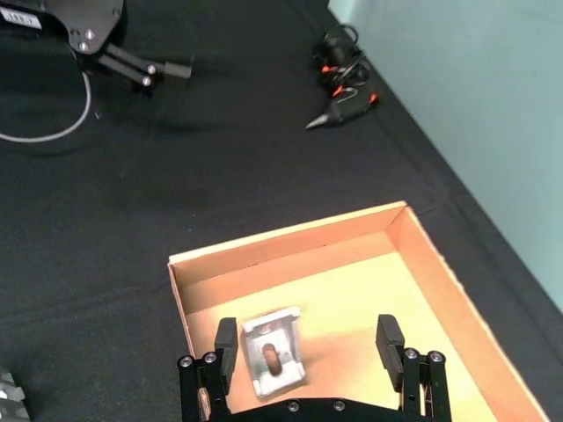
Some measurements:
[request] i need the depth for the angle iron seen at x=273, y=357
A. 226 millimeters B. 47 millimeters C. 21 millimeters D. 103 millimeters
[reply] A
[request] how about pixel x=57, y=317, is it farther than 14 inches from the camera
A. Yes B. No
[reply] B
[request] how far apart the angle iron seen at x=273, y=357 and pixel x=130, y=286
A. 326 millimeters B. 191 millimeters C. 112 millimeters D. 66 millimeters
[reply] C
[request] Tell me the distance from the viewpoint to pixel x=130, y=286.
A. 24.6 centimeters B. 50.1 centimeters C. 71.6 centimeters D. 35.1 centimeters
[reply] A
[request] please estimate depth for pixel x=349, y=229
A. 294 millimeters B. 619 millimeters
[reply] A
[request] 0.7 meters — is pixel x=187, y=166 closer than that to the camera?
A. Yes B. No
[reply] A
